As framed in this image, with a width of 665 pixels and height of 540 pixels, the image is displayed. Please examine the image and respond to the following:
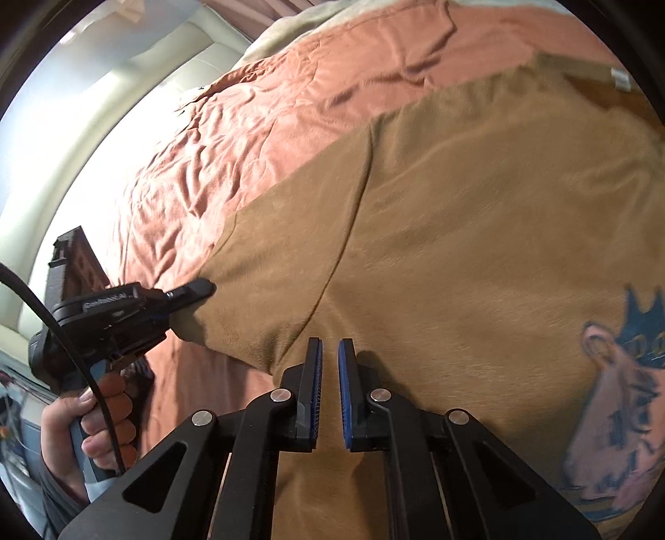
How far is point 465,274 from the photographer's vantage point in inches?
5.28

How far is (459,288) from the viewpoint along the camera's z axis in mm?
134

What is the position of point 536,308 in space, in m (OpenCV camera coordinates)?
(0.105, 0.017, 0.102)

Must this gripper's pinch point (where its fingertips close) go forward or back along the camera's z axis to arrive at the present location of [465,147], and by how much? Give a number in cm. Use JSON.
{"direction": "forward", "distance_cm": 3.0}

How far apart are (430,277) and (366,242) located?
50 mm

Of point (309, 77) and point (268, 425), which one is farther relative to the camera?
point (309, 77)

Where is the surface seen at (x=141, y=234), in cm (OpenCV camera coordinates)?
(-30.0, -6.6, 34.2)

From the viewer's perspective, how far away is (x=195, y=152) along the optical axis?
391 millimetres

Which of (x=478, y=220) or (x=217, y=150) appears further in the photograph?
(x=217, y=150)

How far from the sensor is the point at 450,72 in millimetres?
216

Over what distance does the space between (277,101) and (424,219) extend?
16.47 inches

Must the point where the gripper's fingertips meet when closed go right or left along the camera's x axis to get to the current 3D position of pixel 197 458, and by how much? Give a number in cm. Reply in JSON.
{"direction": "left", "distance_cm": 3.6}

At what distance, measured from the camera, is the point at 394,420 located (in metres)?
0.07

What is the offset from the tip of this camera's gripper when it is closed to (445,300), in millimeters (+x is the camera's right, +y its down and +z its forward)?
(64, -23, 7)

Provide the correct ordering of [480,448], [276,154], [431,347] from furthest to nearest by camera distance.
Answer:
1. [276,154]
2. [431,347]
3. [480,448]

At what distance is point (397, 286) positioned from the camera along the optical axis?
156mm

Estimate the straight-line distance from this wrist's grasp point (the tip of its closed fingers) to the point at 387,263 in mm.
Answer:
67

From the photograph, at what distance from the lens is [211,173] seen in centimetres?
36.9

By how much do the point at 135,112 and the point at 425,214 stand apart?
1.00 m

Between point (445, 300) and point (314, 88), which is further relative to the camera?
point (314, 88)

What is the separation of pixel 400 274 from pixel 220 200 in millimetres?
279

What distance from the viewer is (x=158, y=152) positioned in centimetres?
40.5

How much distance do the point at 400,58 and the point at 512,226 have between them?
0.33 metres

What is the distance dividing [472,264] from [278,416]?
0.408 ft

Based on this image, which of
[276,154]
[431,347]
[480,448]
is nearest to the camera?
[480,448]

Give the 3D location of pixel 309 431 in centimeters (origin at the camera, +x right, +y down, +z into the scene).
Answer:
(-0.6, 4.7, 6.9)

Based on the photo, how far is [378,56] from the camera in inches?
12.17
